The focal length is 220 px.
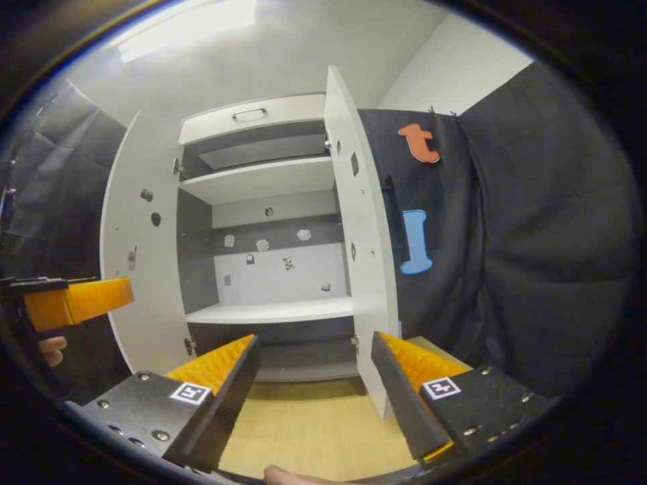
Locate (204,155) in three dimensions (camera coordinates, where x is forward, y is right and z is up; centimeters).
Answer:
(64.7, -43.2, 36.9)

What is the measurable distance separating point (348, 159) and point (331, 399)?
71.5cm

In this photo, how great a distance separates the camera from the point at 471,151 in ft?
2.878

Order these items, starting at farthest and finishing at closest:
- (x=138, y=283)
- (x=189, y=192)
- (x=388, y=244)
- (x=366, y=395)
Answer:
(x=189, y=192) → (x=366, y=395) → (x=138, y=283) → (x=388, y=244)

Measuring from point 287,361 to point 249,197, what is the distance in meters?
0.699

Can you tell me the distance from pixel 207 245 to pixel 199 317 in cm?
35.7

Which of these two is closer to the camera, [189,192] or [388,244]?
[388,244]

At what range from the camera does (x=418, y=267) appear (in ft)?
2.904

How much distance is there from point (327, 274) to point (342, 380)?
45.5 cm

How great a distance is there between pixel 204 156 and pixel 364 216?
68.5cm

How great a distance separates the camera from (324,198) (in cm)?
83.1

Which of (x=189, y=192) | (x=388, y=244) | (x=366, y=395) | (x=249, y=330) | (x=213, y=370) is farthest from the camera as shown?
(x=249, y=330)

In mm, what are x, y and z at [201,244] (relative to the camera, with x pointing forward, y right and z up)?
(692, -442, -5)

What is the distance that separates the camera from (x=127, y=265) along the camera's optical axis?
0.973 feet

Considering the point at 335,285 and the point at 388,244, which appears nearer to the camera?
the point at 388,244

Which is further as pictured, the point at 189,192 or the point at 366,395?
the point at 189,192

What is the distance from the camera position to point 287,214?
0.835m

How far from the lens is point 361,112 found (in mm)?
997

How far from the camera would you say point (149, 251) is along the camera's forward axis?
379 millimetres

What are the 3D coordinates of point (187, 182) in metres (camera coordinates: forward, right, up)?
(0.541, -0.411, 0.213)

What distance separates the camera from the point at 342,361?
57.4 cm

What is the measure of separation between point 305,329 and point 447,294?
681mm

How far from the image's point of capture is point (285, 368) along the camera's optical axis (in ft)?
1.804
